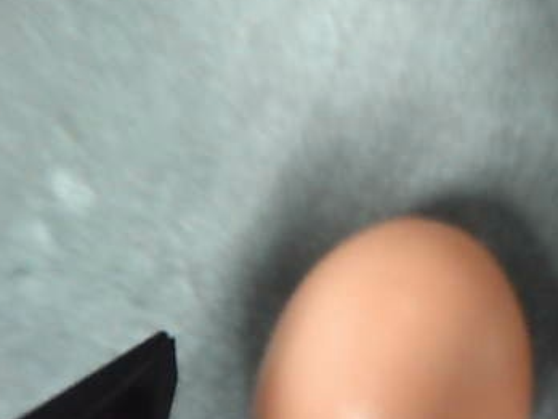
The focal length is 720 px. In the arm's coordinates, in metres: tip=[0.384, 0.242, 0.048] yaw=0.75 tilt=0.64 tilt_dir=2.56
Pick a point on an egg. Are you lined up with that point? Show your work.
Egg: pixel (395, 392)
Spot straight below the gripper: (377, 352)
Gap right in the image ≈ 0.005 m
Gap up in the image ≈ -0.006 m
Image right, in the arm's axes = (cos(yaw), sin(yaw)) = (cos(0.75), sin(0.75)) = (0.732, 0.682)
Image up, in the arm's axes = (-sin(yaw), cos(yaw)) = (-0.682, 0.732)
Move = gap right × image right + gap up × image up = 0.005 × (0.732, 0.682) + (-0.006) × (-0.682, 0.732) = (0.008, -0.001) m
New position = tip + move = (0.384, 0.242) + (0.008, -0.001) = (0.392, 0.241) m
Distance to move = √(0.008² + (-0.001)²) = 0.008 m
Lined up (within 0.02 m)? 0.008 < 0.02, so yes
